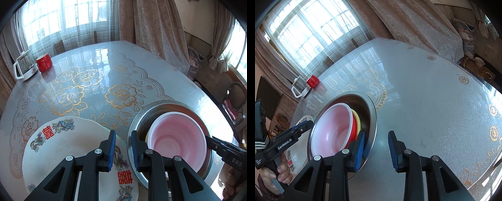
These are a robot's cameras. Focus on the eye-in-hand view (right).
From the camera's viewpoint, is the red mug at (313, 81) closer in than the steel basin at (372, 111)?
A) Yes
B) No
B
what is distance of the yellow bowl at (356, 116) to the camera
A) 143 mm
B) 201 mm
A
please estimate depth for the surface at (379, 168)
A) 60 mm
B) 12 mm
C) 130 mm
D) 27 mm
C
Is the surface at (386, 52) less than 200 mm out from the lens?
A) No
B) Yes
A
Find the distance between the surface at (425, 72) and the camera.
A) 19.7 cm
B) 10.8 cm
A
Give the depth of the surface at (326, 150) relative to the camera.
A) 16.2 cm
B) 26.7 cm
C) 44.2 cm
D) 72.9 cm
A
